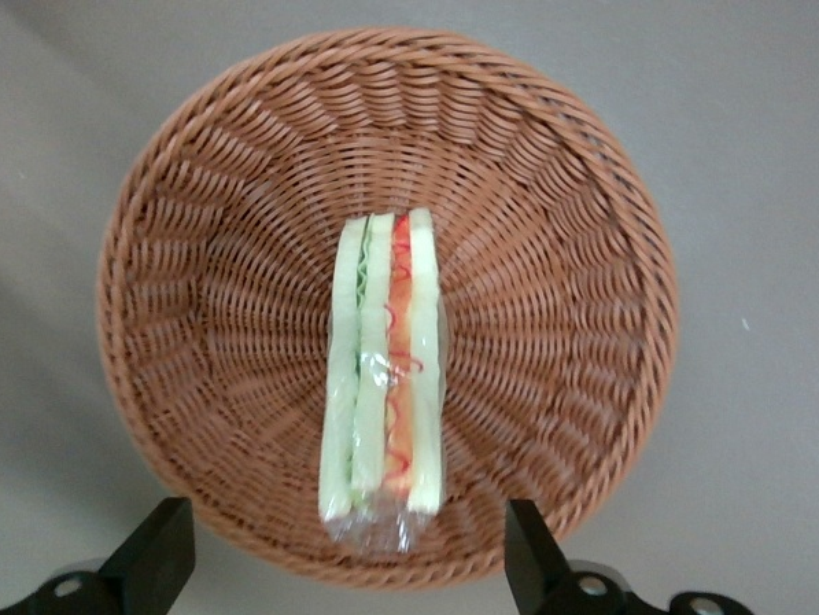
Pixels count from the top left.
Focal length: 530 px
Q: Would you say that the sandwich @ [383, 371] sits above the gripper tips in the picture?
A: yes
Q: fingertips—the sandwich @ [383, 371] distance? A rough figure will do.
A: approx. 8 cm
